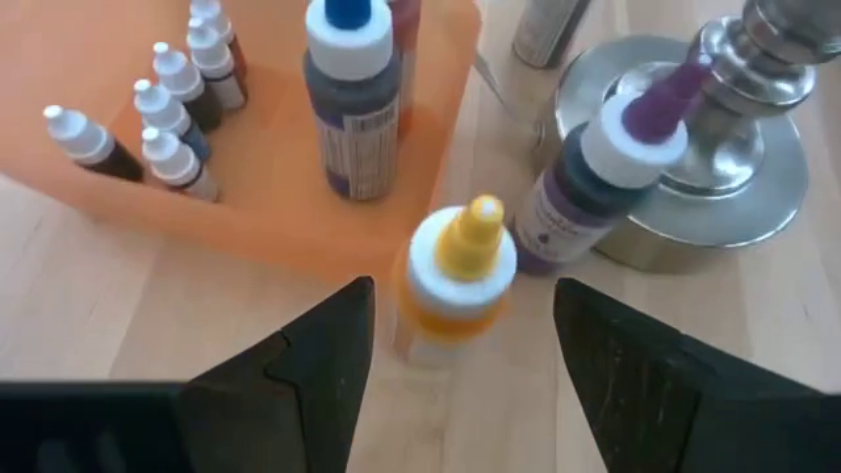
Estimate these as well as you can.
- If a scanner bar swept this photo starting at its right side, which would it pass over sooner, the yellow-capped orange bottle seen at (x=456, y=263) or the purple-capped bottle seen at (x=623, y=146)?
- The purple-capped bottle.
- Treating the picture as a map oriented with south at the top, which is further south: the yellow-capped orange bottle seen at (x=456, y=263) or the purple-capped bottle seen at (x=623, y=146)?
- The purple-capped bottle.
- If the purple-capped bottle seen at (x=623, y=146) were pushed straight toward the yellow-capped orange bottle seen at (x=456, y=263), which way would it move from the camera's view, left or right?
- Left.
